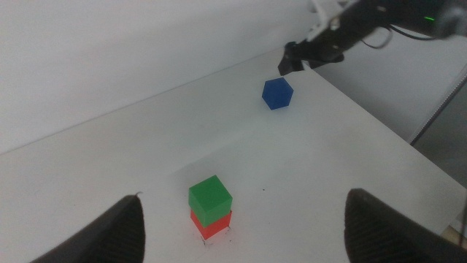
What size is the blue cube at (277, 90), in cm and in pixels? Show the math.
Physical span: about 6.6 cm
Edges: (274, 79), (281, 106)
Span in the image = sqrt((281 - 274)^2 + (106 - 79)^2) = 28 px
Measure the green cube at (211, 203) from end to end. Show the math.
Physical span: about 6.6 cm
Edges: (199, 182), (220, 217)
Span in the image = sqrt((220 - 199)^2 + (217 - 182)^2) = 41 px
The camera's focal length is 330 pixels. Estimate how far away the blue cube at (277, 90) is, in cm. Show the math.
Distance = focal length * physical span / span in the image = 330 * 6.6 / 28 = 77.8 cm
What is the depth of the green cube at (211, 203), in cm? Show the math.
Distance = focal length * physical span / span in the image = 330 * 6.6 / 41 = 53.1 cm
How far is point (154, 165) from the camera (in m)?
0.662
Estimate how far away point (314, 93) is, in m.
0.827
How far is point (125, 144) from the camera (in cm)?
69.1
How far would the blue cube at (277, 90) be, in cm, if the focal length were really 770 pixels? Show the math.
Distance = focal length * physical span / span in the image = 770 * 6.6 / 28 = 181.5 cm
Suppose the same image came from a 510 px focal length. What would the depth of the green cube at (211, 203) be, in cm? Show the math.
Distance = focal length * physical span / span in the image = 510 * 6.6 / 41 = 82.1 cm
